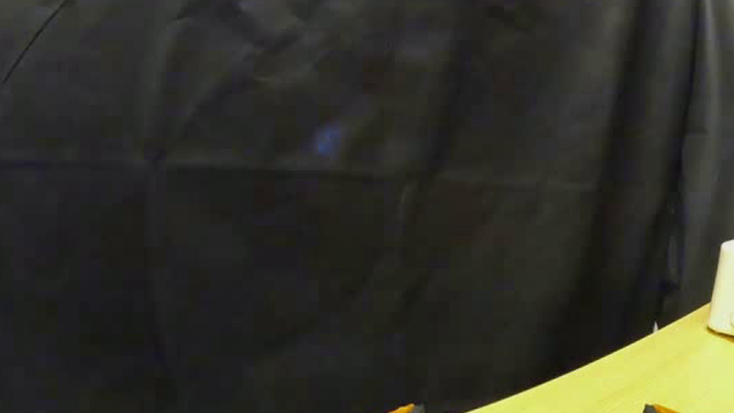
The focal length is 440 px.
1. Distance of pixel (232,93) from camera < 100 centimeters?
Yep
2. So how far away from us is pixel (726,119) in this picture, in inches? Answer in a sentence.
The z-distance from the camera to pixel (726,119) is 25.0 inches.
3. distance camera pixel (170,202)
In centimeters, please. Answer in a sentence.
Pixel (170,202) sits 44.8 centimeters from the camera.
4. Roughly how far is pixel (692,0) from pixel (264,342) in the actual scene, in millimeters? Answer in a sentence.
The direct distance between pixel (692,0) and pixel (264,342) works out to 1101 millimeters.
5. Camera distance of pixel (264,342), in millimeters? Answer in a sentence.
Relative to the camera, pixel (264,342) sits at a depth of 490 millimeters.
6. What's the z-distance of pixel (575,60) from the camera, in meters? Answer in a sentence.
The camera sees pixel (575,60) at a depth of 0.586 meters.
